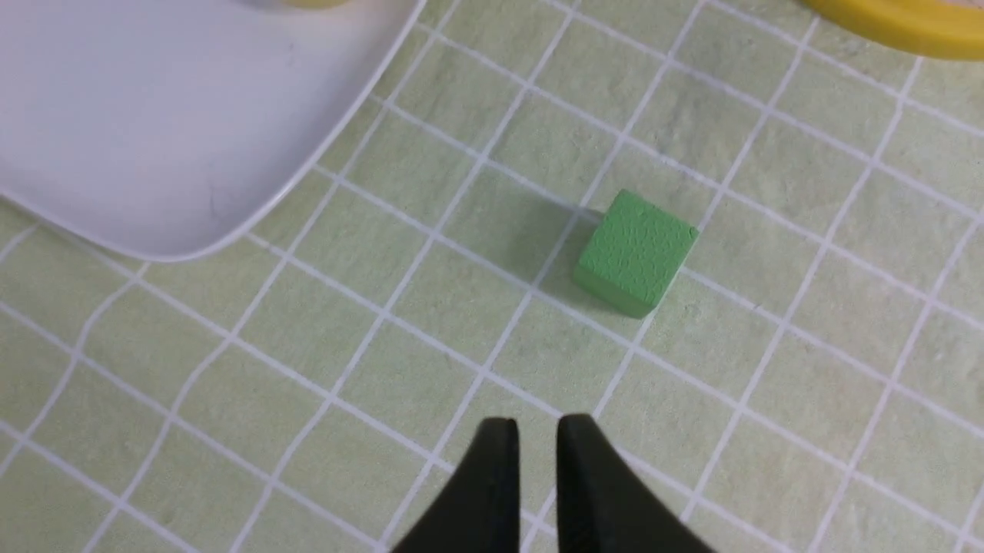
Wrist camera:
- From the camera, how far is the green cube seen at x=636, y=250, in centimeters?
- Roughly 24.5 cm.
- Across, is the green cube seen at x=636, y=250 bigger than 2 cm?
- Yes
